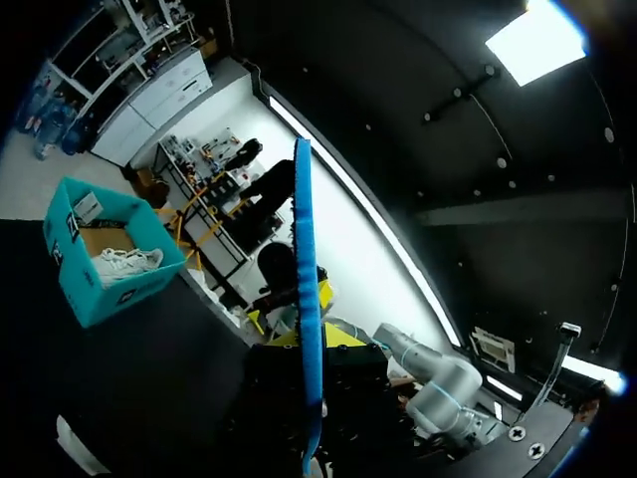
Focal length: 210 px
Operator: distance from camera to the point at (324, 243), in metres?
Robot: The depth is 3.291 m.
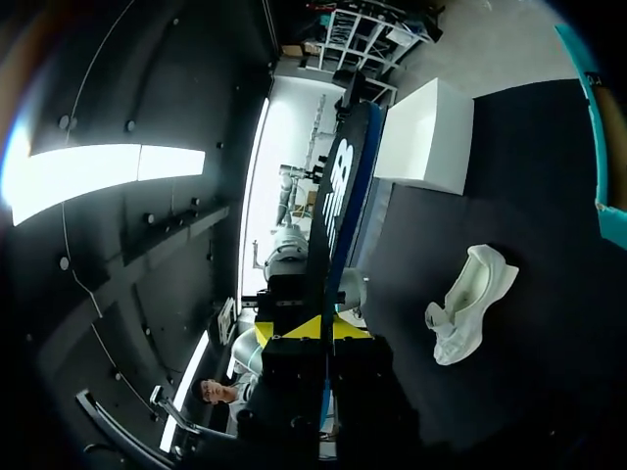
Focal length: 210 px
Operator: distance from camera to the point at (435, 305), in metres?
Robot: The depth is 0.335 m.
